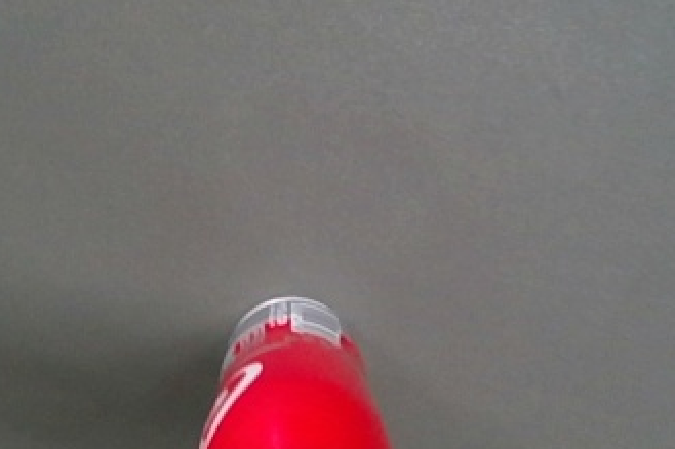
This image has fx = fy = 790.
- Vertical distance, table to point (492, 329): 0mm
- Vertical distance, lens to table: 297mm
